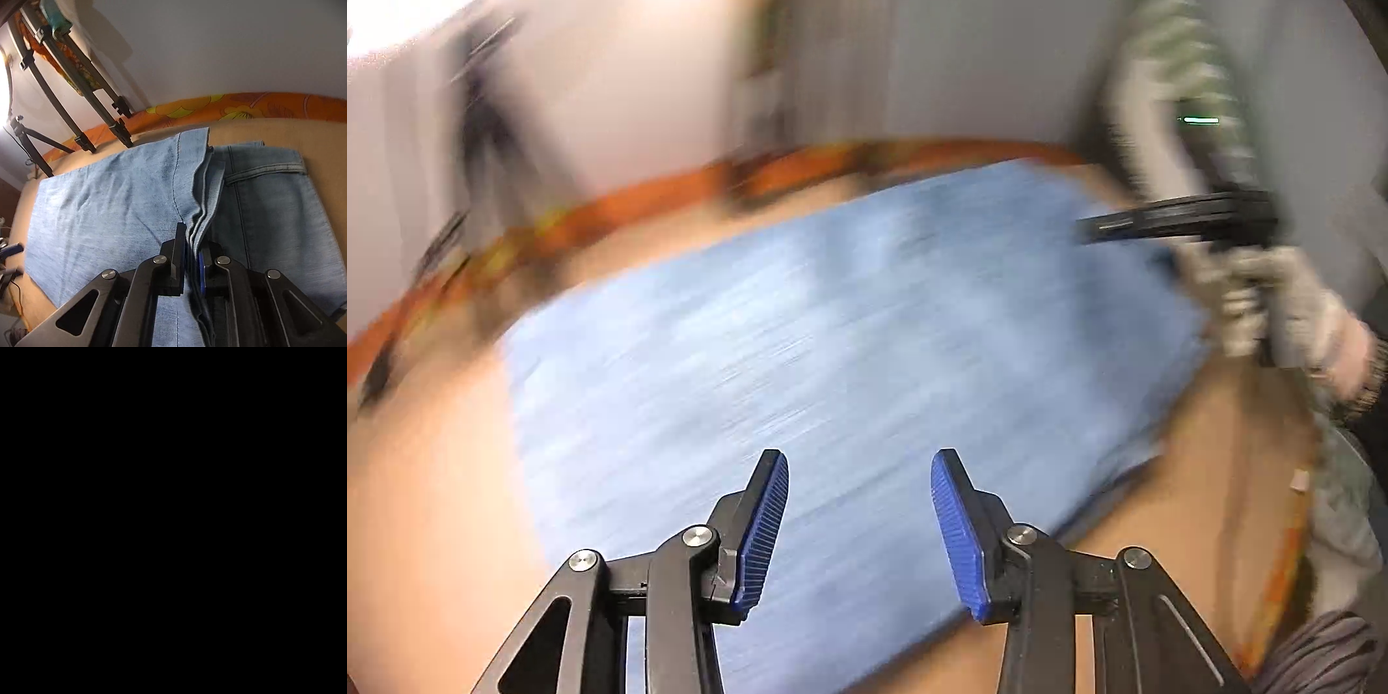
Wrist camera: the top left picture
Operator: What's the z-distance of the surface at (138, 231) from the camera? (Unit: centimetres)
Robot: Around 14.4 centimetres.
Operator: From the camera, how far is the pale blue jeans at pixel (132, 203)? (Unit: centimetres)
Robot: Around 16.3 centimetres.
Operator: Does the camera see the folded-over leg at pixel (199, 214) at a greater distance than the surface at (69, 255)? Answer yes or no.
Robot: No.
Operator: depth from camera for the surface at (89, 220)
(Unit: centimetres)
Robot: Around 18.0 centimetres.
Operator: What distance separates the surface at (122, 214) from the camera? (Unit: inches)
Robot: Around 6.4 inches.
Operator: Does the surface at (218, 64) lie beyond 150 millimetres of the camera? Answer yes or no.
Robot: Yes.
